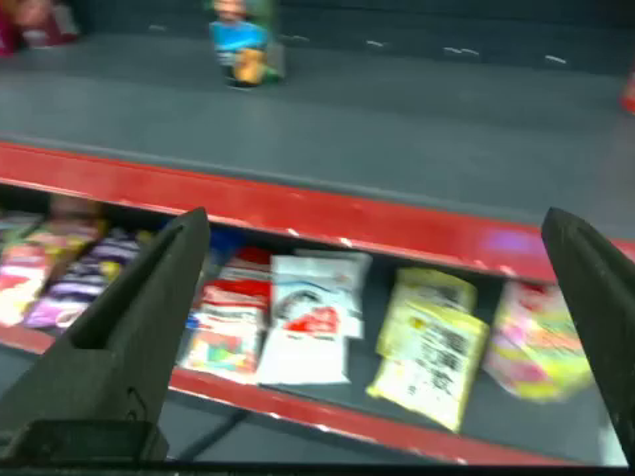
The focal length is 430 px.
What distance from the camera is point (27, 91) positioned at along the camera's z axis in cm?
51.4

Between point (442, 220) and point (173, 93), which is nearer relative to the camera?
point (442, 220)

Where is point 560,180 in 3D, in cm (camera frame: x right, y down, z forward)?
(20.0, -4.7, 35.3)

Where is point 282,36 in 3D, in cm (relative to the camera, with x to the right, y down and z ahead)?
(-4.7, -27.0, 59.1)

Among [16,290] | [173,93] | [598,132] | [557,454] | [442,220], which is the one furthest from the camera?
[16,290]

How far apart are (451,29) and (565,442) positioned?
22.89 inches

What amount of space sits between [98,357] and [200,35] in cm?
63.8

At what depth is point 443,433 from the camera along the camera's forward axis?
622mm

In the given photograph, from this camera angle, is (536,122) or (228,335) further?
(228,335)

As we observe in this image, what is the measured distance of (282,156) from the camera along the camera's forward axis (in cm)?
39.2

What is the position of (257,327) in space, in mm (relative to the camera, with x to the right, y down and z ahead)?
(-98, 146, 715)

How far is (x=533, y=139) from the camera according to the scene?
40.0cm

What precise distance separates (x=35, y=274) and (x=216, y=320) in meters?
0.39

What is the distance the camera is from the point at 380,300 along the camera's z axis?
0.77 m

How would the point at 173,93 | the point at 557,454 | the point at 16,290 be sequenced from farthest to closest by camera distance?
the point at 16,290 > the point at 557,454 > the point at 173,93

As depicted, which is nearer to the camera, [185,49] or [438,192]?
[438,192]

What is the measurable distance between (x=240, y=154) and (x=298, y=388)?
16.34 inches

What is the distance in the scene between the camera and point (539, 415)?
632mm

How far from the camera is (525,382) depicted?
62.3cm

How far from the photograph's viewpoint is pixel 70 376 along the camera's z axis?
2.93 inches

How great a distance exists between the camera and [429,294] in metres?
0.78

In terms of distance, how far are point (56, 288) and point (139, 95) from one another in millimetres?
515

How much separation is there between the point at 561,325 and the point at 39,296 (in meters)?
0.88
